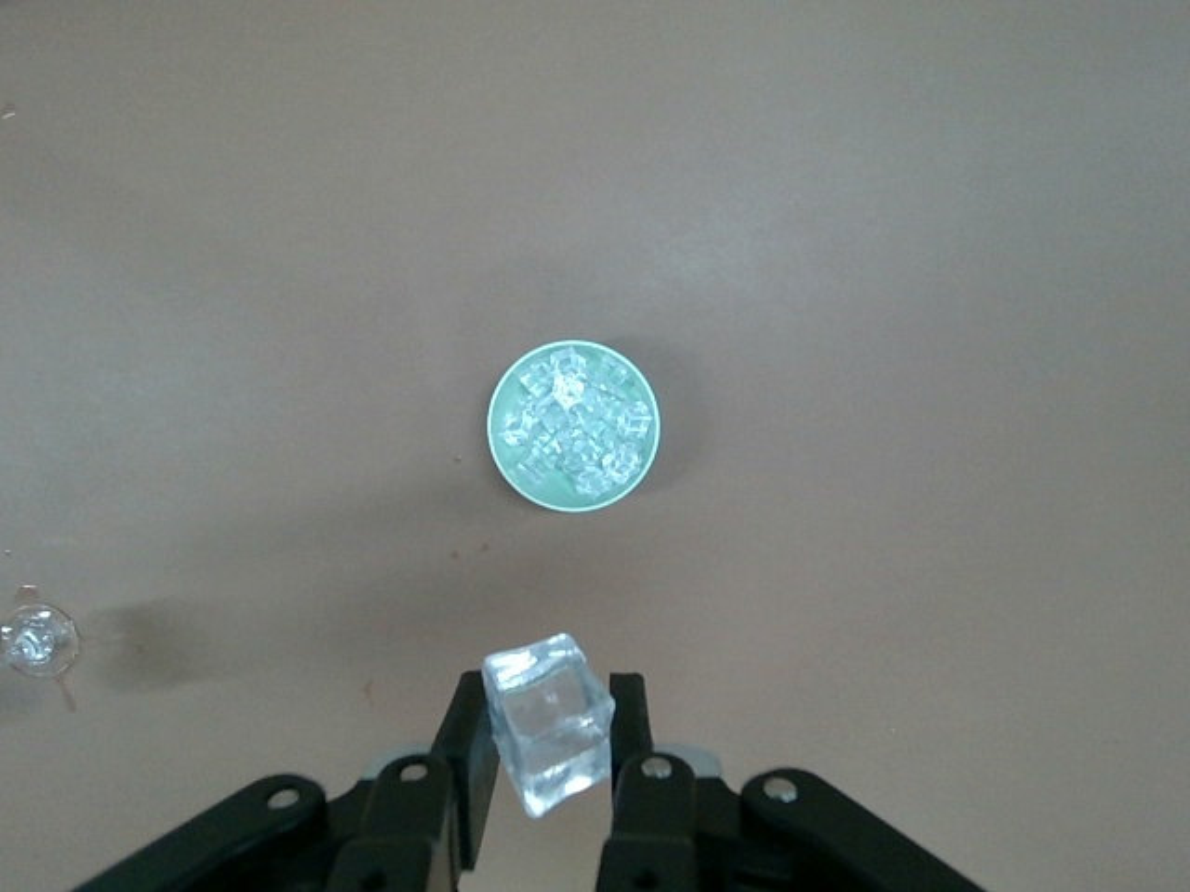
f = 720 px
direct distance the ice at <551, 710>–the green bowl at <555, 493>: 0.434 meters
depth at the green bowl at <555, 493>: 0.584 meters
estimated width of the ice at <551, 710>: 0.026 meters
